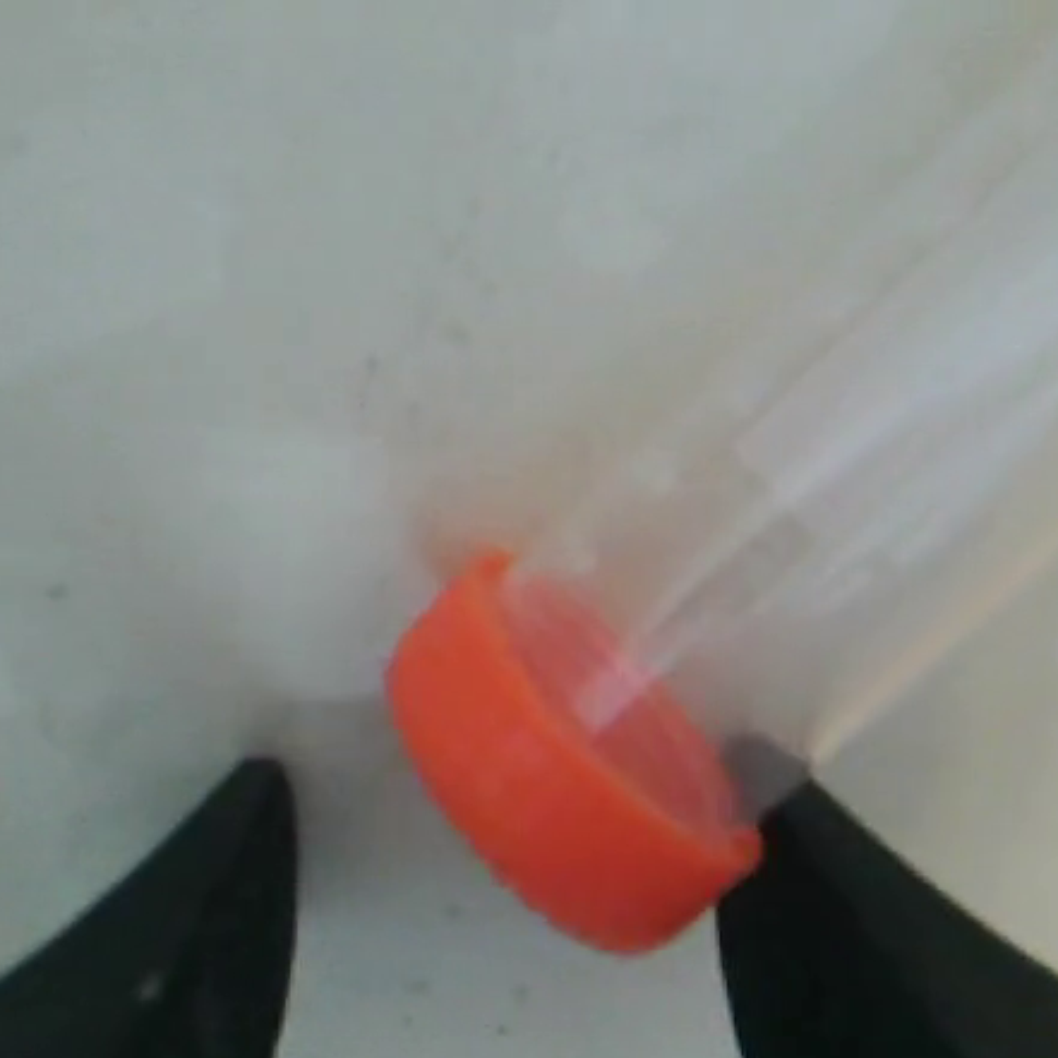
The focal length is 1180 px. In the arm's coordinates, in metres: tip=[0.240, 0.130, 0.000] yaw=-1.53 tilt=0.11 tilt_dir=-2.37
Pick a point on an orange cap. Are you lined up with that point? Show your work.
Orange cap: at (552, 802)
Where the gripper would land: (501, 824)
Offset right in the image: about 0.001 m
Offset up in the image: about 0.024 m
Image right, in the arm's axes = (cos(yaw), sin(yaw)) = (cos(-1.53), sin(-1.53)) = (0.041, -0.999)
Image up, in the arm's axes = (-sin(yaw), cos(yaw)) = (0.999, 0.041)
Move = offset right * image right + offset up * image up = 0.001 * (0.041, -0.999) + 0.024 * (0.999, 0.041) = (0.024, 0.000) m
New position = tip + move = (0.240, 0.130) + (0.024, 0.000) = (0.264, 0.130) m
Distance to move = sqrt(0.024^2 + 0.000^2) = 0.024 m
Lined up (within 0.02 m)? 0.024 >= 0.02, so no
